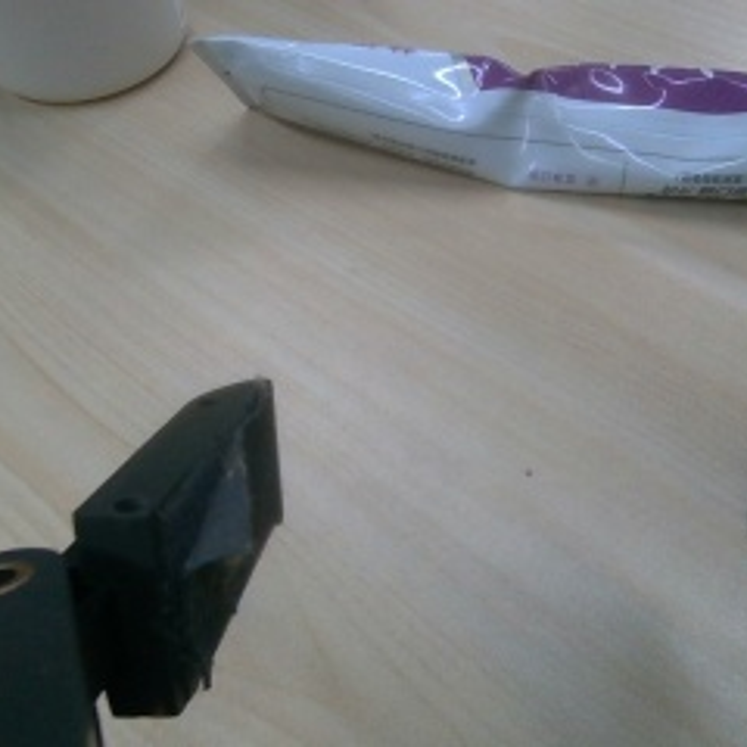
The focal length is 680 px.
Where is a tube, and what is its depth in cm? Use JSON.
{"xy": [577, 129], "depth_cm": 18.5}
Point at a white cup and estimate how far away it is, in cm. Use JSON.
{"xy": [63, 51], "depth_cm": 20.5}
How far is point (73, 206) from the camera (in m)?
0.20
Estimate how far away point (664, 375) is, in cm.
16.4
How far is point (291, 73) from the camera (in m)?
0.19
